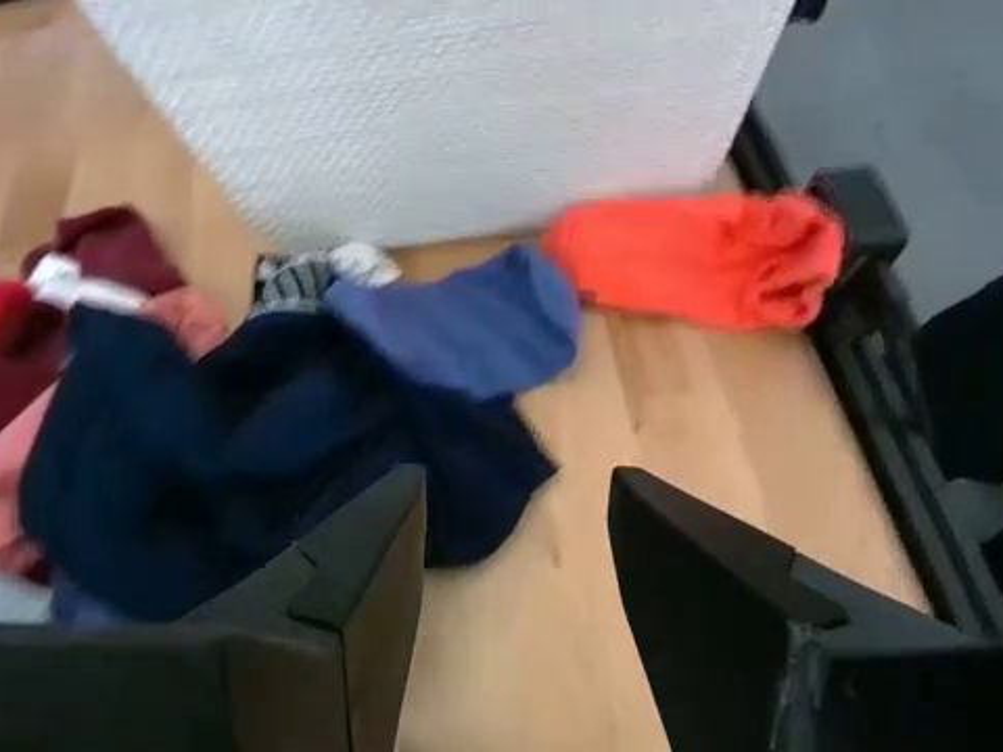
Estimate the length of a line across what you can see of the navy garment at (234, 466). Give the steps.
True size ≈ 21.7 cm
Opposite edges: (28, 461), (550, 475)
Size in pixels = sqrt((550 - 28)^2 + (475 - 461)^2) = 522 px
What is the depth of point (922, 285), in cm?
124.8
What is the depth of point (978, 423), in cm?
69.0
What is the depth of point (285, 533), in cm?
23.9
